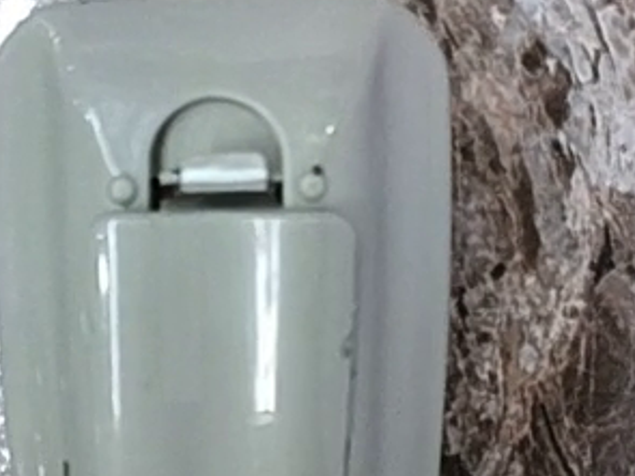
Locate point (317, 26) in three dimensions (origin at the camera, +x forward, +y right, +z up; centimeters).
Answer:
(6.7, 0.0, 2.0)

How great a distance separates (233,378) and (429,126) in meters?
0.031

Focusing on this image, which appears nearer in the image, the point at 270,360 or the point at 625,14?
the point at 270,360

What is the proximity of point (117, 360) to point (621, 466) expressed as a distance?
7.6 cm

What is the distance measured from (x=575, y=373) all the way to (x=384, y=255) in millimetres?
43

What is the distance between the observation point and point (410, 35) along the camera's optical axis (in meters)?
0.070

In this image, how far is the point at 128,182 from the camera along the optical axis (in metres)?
0.064

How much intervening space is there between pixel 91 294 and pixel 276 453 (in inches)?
0.88

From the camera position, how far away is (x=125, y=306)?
6.4 cm

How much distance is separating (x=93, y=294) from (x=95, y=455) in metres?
0.016

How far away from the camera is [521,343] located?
0.096 meters

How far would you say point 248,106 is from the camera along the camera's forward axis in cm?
6.5

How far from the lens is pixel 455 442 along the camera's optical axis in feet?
0.315

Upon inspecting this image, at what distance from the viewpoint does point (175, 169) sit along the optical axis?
0.065 m

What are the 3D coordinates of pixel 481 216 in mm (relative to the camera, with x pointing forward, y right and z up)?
(93, 21, 3)

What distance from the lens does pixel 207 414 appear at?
0.213ft

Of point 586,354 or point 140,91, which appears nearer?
point 140,91

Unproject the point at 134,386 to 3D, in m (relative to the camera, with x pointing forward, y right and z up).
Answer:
(0.064, -0.016, -0.013)

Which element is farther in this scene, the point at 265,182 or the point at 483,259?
the point at 483,259

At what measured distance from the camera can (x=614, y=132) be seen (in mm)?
95
